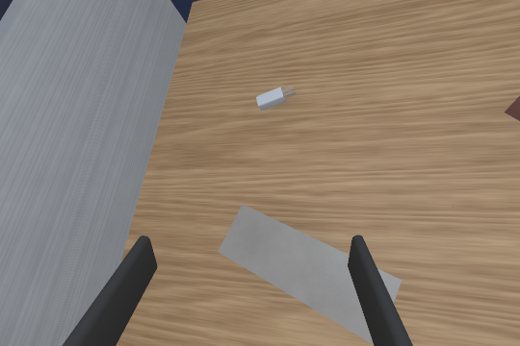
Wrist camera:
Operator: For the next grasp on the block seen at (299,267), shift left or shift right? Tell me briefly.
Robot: From what I can see, right.
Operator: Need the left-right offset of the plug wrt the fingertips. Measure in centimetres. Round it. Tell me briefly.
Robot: Approximately 1 centimetre to the right.
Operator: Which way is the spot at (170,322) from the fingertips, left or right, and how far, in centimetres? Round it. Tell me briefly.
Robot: Probably 10 centimetres to the left.
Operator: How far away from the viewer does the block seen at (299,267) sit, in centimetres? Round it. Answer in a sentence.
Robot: The block seen at (299,267) sits about 21 centimetres away.
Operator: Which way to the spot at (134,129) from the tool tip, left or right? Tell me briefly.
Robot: left
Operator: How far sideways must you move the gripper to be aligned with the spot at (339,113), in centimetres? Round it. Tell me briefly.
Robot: About 9 centimetres to the right.
